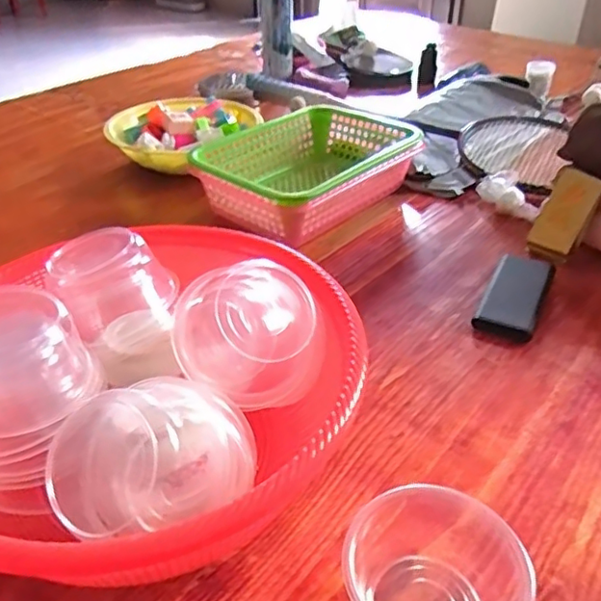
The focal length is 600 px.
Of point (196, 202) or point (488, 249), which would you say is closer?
point (488, 249)

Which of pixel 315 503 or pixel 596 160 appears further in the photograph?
pixel 596 160

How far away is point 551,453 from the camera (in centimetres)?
51.7

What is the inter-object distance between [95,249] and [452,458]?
0.357m

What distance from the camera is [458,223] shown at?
84.9 cm

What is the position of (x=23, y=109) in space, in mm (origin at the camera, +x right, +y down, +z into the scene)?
(-574, -396, 1243)

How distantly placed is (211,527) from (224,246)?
12.58 inches

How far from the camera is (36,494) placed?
444mm

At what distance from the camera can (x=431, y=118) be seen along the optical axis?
1.089 m

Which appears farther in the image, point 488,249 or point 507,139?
point 507,139

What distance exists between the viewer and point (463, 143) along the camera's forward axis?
98.6 centimetres

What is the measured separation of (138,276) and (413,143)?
48.9 centimetres

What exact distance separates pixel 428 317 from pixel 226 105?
1.938ft

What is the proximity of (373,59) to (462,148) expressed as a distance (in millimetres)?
580

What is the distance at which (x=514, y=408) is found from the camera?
558mm

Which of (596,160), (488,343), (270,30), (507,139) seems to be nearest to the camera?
(488,343)

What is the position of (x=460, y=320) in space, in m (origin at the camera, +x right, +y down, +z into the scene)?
(0.178, 0.022, 0.666)

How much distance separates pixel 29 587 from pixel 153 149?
666 mm

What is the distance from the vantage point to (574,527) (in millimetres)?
460

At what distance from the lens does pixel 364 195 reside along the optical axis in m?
0.843

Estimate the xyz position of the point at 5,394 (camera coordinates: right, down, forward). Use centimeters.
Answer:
(-20.8, 6.6, 42.3)

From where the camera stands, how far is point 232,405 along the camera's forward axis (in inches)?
18.28

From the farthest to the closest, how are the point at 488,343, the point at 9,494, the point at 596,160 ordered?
the point at 596,160 > the point at 488,343 > the point at 9,494
